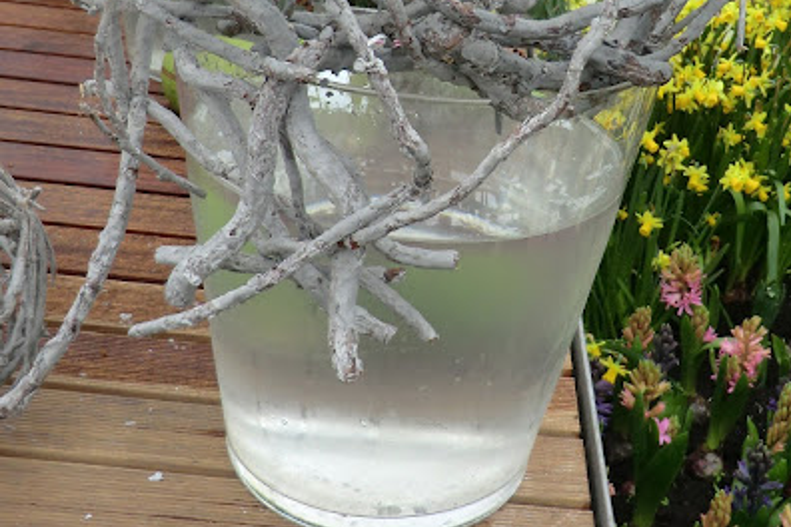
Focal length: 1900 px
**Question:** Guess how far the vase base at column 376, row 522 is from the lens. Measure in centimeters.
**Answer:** 118.3 centimeters

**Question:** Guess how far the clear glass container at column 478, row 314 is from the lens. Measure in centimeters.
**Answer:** 110.9 centimeters

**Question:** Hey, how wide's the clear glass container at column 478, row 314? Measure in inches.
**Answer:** 10.1 inches

